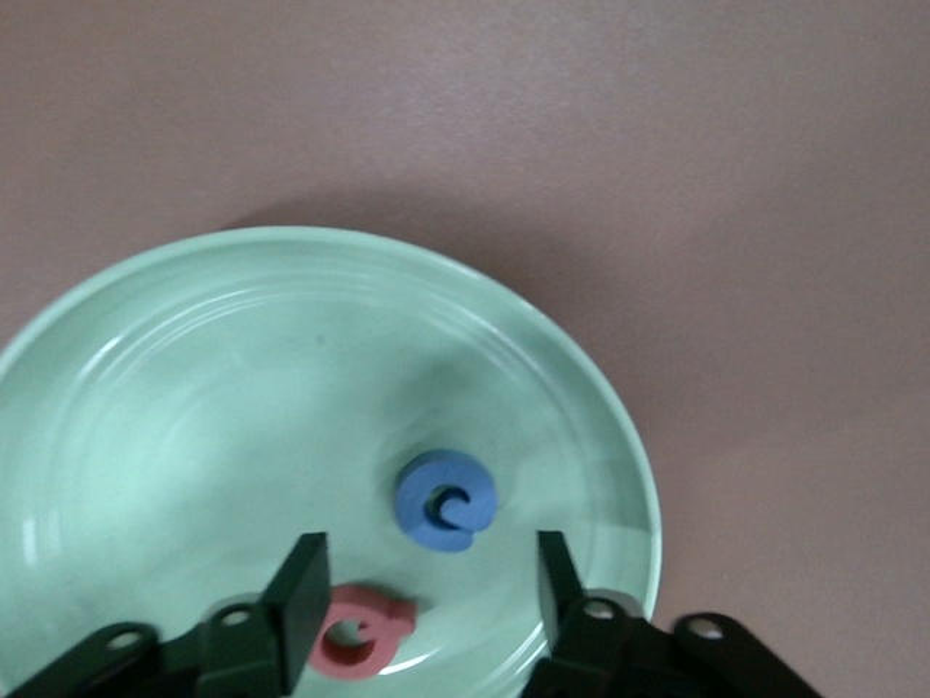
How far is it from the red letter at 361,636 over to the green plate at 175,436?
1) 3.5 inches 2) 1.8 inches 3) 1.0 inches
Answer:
1
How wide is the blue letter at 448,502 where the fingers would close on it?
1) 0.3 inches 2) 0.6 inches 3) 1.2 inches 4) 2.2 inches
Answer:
3
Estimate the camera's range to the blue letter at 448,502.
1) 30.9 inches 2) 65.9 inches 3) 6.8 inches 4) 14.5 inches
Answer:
3
